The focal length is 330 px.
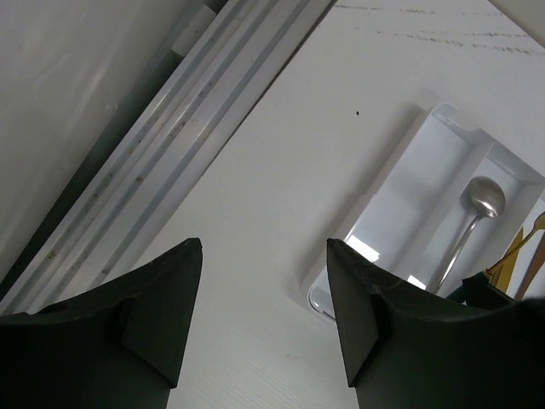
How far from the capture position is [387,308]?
72 mm

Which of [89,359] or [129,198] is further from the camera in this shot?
[129,198]

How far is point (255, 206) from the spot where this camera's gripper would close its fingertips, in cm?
22.7

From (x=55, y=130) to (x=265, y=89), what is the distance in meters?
0.23

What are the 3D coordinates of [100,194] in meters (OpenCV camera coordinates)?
(-0.203, -0.017, 0.385)

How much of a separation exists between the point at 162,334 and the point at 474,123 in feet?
1.42

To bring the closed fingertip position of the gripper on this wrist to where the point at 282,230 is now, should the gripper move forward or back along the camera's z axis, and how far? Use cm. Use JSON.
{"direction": "forward", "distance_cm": 22.7}

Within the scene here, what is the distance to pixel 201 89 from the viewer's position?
38.8 centimetres

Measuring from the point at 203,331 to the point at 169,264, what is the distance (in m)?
0.29

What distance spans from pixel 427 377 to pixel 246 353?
34.6 cm

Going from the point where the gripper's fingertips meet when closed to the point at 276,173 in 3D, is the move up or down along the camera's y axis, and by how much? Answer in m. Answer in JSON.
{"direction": "up", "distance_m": 0.057}

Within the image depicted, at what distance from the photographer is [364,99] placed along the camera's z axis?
1.273 feet

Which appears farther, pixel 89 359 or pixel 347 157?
pixel 347 157

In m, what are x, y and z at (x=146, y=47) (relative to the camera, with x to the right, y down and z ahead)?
(-0.154, -0.194, 0.395)

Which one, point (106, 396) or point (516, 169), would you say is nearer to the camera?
point (106, 396)

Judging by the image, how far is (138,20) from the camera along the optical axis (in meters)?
0.36

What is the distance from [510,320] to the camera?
3.7cm

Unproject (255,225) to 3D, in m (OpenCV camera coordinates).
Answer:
(-0.022, 0.018, 0.374)

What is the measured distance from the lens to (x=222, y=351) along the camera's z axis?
369 millimetres

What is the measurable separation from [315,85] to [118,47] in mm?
220

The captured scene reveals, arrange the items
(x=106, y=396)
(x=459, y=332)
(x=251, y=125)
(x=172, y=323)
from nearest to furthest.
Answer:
(x=459, y=332) → (x=106, y=396) → (x=172, y=323) → (x=251, y=125)

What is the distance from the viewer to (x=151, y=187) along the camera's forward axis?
379 millimetres

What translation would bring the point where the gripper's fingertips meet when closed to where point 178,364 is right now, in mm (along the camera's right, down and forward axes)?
(-28, 38, -34)

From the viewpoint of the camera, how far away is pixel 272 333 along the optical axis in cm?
37.5

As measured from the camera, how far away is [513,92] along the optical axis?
405 millimetres

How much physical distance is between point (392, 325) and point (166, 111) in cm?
38.5

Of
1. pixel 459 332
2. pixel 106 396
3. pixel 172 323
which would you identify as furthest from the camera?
pixel 172 323
